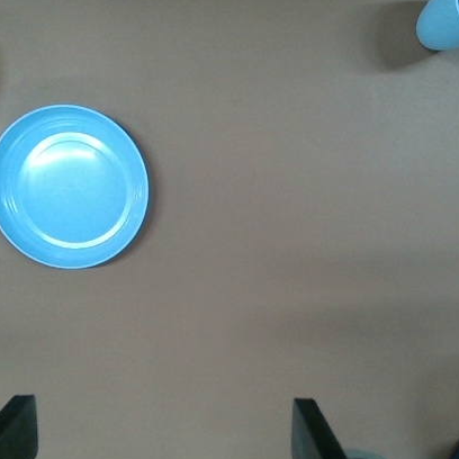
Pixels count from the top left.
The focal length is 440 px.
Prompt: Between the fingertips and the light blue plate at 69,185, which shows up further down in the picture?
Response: the fingertips

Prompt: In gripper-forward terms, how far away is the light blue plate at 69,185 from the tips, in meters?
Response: 0.397

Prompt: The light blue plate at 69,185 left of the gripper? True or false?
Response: true

